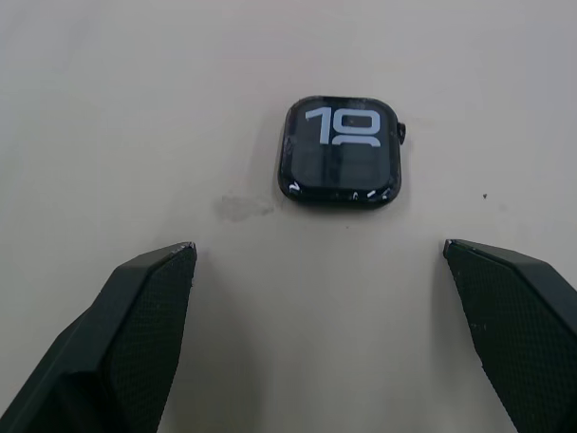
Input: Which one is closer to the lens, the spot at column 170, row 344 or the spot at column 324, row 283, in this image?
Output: The spot at column 170, row 344
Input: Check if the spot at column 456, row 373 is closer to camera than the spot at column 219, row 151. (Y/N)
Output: Y
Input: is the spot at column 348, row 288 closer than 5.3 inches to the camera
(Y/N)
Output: Y
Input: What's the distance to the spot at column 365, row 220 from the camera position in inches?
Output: 4.3 inches
